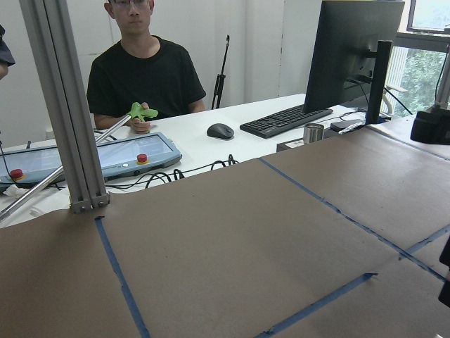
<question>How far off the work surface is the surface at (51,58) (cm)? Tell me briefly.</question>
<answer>Its height is 27.8 centimeters.</answer>
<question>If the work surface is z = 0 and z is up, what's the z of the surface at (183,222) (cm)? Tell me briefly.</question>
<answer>Its height is 0.0 centimeters.</answer>
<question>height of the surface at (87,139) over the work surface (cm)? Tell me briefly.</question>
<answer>It's 14.3 centimeters up.</answer>
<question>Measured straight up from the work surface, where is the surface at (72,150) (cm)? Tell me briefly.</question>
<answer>Its height is 13.0 centimeters.</answer>
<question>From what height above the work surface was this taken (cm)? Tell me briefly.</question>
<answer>It's 35.7 centimeters up.</answer>
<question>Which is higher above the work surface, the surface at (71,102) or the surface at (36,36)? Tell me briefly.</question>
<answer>It's the surface at (36,36).</answer>
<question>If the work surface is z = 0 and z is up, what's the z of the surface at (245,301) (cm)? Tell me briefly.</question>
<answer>Its height is 0.0 centimeters.</answer>
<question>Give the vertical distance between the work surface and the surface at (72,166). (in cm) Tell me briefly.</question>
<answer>It's 10.1 centimeters up.</answer>
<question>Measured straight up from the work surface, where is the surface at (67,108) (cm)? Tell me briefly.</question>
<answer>It's 20.1 centimeters up.</answer>
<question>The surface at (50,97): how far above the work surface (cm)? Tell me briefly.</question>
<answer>It's 22.1 centimeters up.</answer>
